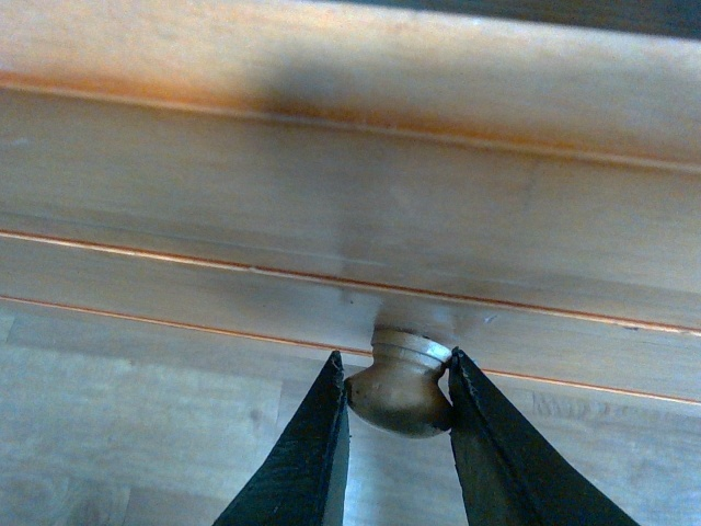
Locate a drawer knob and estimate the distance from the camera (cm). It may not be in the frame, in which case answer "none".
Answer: (401, 379), 8.5 cm
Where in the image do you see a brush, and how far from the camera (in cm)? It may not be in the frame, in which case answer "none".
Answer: none
